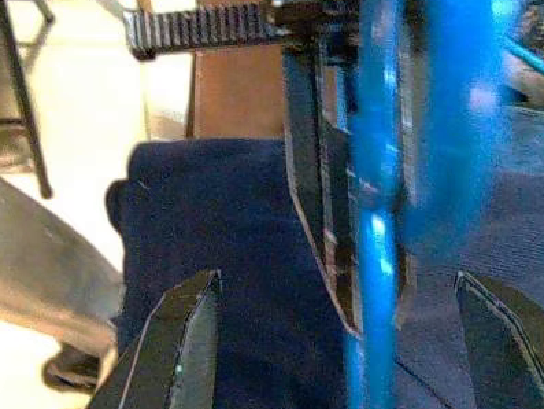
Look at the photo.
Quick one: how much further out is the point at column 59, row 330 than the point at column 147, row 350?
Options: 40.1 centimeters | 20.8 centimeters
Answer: 40.1 centimeters
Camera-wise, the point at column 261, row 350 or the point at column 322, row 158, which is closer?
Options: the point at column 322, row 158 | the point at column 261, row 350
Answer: the point at column 322, row 158
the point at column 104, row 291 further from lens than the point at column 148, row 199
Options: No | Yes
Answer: Yes
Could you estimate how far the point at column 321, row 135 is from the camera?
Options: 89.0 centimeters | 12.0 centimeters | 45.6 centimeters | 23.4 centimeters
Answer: 12.0 centimeters
